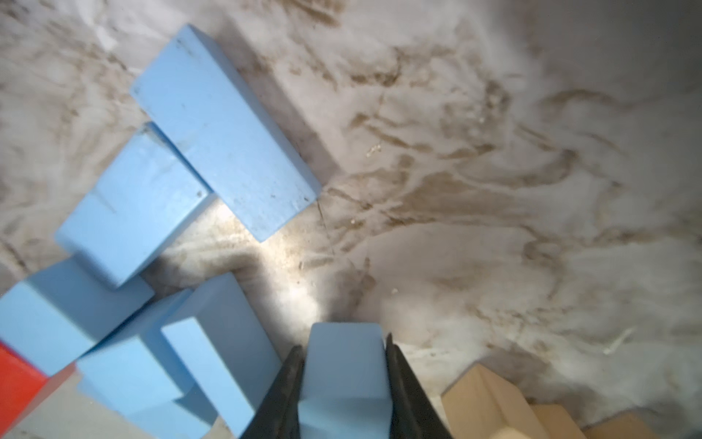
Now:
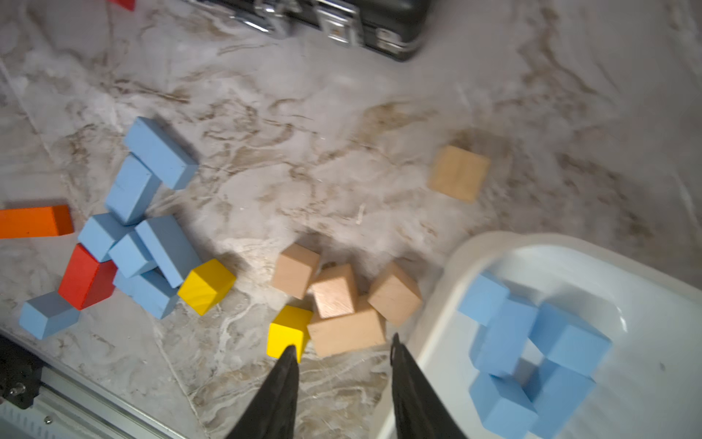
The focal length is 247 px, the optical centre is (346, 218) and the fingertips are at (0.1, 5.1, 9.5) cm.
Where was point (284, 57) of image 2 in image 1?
out of view
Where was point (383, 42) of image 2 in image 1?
out of view
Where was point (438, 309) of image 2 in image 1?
out of view
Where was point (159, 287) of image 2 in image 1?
[194, 410]
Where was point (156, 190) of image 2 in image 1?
[199, 215]
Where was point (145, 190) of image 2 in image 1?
[183, 221]
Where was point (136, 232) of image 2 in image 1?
[161, 335]
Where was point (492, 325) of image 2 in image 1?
out of view
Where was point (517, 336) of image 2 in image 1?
out of view
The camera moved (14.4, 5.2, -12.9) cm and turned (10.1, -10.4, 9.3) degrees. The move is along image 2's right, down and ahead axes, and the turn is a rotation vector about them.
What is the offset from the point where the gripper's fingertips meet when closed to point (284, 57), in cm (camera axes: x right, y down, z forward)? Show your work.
Same point in image 1: out of view, so can't triangulate
Depth by eye ≈ 20.1 cm
Right of the camera ≈ -5.0 cm
Down from the camera ≈ -12.2 cm
From the fingertips = (right, down, depth) − fingertips = (-5.0, -12.2, 20.1) − (0.1, 5.1, 9.5) = (-5.1, -17.3, 10.6) cm
Would closing now pinch that exact spot? no
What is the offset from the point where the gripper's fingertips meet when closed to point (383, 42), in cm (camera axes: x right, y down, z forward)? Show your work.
Same point in image 1: out of view, so can't triangulate
Depth by eye ≈ 16.0 cm
Right of the camera ≈ 2.4 cm
Down from the camera ≈ -10.7 cm
From the fingertips = (right, down, depth) − fingertips = (2.4, -10.7, 16.0) − (0.1, 5.1, 9.5) = (2.3, -15.8, 6.5) cm
Would closing now pinch that exact spot? no
